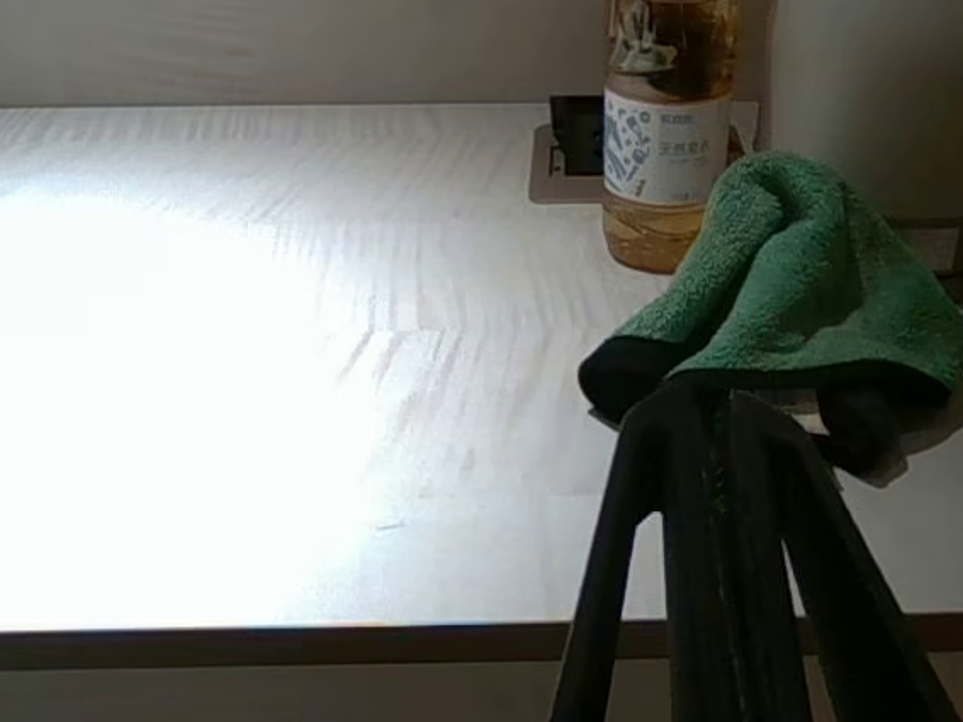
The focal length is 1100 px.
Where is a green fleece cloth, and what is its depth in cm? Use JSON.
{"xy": [805, 306], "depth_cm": 43.8}
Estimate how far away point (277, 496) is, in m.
0.429
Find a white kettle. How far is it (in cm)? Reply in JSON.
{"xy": [919, 26], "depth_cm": 47.4}
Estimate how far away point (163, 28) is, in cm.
73.7
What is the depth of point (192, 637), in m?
0.374
